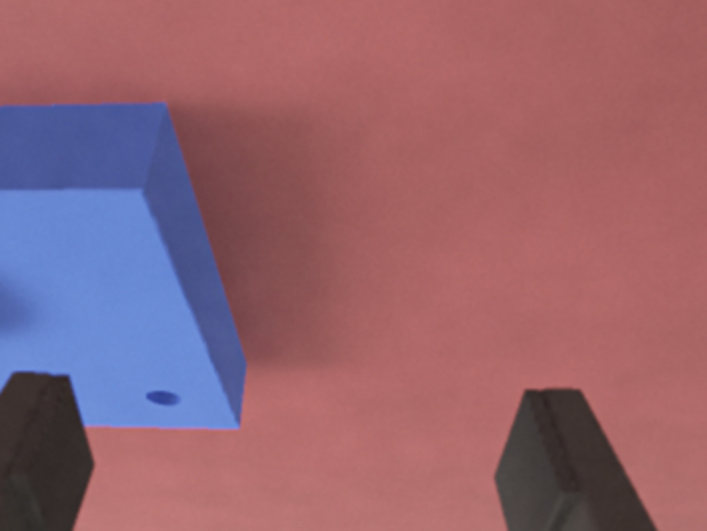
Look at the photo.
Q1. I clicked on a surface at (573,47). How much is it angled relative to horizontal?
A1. 0 degrees

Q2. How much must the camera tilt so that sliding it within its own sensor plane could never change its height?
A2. 54 degrees

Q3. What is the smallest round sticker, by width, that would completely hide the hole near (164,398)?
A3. 1.1 cm

